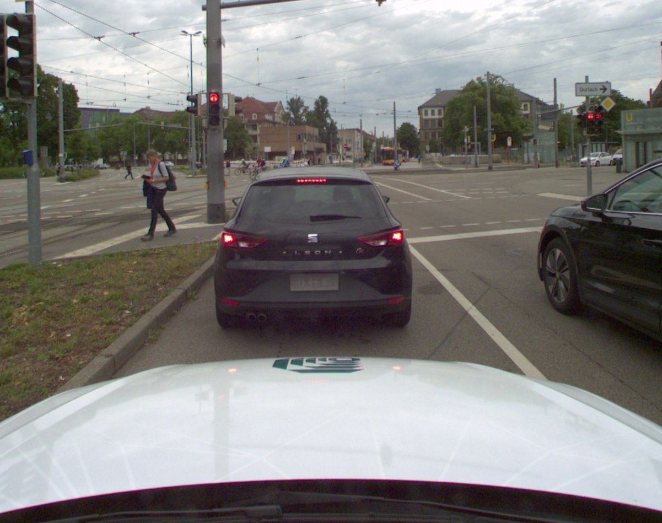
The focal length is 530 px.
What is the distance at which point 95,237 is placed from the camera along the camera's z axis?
11.3m

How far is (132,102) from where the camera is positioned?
104 ft

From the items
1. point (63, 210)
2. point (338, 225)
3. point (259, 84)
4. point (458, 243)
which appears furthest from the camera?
point (259, 84)

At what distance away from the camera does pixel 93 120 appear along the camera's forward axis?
178ft

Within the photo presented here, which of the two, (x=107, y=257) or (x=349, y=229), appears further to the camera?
(x=107, y=257)

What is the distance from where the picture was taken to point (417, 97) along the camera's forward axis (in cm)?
3484

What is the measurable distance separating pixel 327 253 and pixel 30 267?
494 centimetres

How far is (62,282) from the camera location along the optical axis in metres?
6.52

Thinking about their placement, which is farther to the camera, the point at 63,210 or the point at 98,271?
the point at 63,210

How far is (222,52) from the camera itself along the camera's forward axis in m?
12.4

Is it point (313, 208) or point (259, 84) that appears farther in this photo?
point (259, 84)

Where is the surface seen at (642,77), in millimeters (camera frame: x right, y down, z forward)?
(18122, -10550, 30416)

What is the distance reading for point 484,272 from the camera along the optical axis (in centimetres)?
741

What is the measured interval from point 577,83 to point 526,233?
1151 centimetres

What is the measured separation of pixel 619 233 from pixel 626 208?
0.40 m

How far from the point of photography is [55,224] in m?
14.4

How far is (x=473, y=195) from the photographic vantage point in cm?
2219

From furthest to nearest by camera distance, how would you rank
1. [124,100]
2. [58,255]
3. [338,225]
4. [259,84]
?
1. [124,100]
2. [259,84]
3. [58,255]
4. [338,225]

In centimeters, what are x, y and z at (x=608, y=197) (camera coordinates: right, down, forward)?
(235, -56, 463)

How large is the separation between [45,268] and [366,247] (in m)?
5.32

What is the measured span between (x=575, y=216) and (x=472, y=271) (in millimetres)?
2431

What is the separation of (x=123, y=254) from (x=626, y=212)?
687 cm

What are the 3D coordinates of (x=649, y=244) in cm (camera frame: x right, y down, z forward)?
(229, -14, 400)
